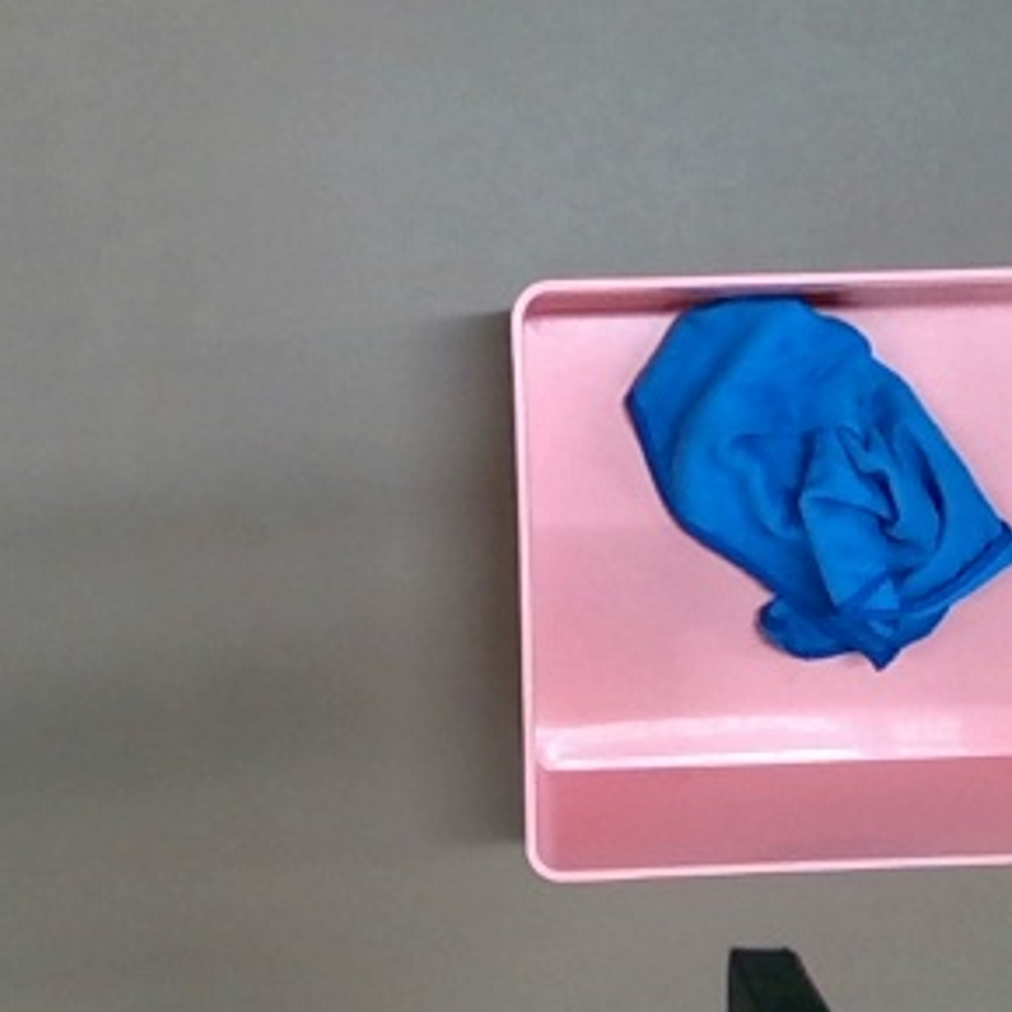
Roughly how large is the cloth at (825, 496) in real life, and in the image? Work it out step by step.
Real size ≈ 17.9 cm
Endpoints: (685, 312), (929, 632)
Size in the image = sqrt((929 - 685)^2 + (632 - 312)^2) = 402 px
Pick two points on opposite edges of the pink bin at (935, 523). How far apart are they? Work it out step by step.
Real size ≈ 25.6 cm
Endpoints: (928, 273), (946, 861)
Size in the image = sqrt((946 - 928)^2 + (861 - 273)^2) = 588 px
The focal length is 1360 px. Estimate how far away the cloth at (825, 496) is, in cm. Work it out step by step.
Depth = focal length * real size / size in the image = 1360 * 17.9 / 402 = 60.6 cm
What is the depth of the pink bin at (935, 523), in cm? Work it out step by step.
Depth = focal length * real size / size in the image = 1360 * 25.6 / 588 = 59.2 cm
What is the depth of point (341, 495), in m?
0.626
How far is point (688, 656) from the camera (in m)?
0.636
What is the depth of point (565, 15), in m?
0.596
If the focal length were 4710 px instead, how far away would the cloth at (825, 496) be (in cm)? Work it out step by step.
Depth = focal length * real size / size in the image = 4710 * 17.9 / 402 = 209.7 cm
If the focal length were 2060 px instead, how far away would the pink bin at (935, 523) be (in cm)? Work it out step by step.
Depth = focal length * real size / size in the image = 2060 * 25.6 / 588 = 89.7 cm
